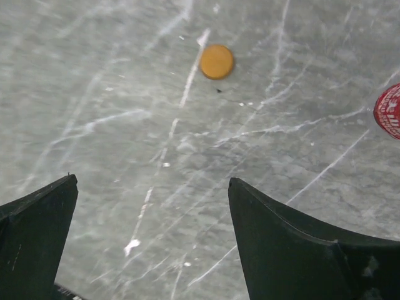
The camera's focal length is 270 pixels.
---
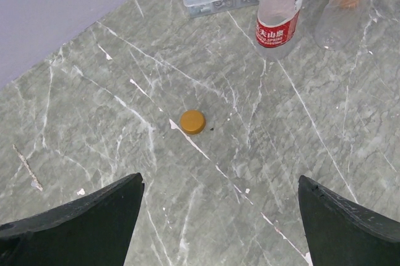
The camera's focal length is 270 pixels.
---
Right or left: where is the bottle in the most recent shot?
Right
